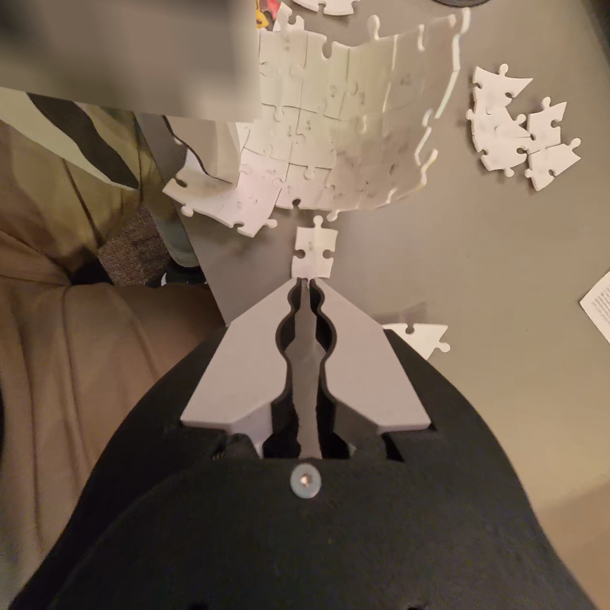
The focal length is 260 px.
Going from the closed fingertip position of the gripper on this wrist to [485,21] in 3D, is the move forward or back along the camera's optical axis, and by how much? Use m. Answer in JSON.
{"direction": "forward", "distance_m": 0.027}

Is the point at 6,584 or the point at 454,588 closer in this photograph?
the point at 454,588

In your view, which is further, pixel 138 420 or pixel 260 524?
pixel 138 420

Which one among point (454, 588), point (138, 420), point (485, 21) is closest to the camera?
point (454, 588)

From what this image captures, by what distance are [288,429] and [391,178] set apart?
0.145m

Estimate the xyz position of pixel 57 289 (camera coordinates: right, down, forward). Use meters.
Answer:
(-0.215, -0.013, 0.223)

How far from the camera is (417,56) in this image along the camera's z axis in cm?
10.1

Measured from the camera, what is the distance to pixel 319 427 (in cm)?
15.4

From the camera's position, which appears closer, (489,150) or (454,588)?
(454,588)

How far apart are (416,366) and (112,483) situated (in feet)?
0.265

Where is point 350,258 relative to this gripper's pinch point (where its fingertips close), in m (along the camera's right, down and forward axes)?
(0.029, -0.014, 0.010)

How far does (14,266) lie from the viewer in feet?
0.663

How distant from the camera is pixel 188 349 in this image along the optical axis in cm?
21.9

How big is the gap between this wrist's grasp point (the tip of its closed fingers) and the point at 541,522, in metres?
0.222

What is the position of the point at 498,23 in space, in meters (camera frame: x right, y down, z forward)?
(0.137, -0.199, 0.181)

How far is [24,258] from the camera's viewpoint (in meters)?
0.211

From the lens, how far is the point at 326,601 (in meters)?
0.037

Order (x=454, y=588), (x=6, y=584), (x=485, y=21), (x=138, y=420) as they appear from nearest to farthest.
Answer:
(x=454, y=588) < (x=138, y=420) < (x=6, y=584) < (x=485, y=21)

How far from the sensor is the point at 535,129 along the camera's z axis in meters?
0.178

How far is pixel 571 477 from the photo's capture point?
0.173 meters

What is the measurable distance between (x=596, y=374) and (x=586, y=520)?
9.8 centimetres

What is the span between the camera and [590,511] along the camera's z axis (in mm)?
173

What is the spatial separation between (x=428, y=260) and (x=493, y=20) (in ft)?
0.588

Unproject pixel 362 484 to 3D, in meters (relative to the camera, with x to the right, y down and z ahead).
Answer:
(0.011, 0.034, 0.049)

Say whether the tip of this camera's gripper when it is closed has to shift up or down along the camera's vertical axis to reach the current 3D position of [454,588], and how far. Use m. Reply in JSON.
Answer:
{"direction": "down", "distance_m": 0.057}

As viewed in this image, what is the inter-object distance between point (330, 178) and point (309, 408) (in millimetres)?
135

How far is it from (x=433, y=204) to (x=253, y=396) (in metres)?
0.168
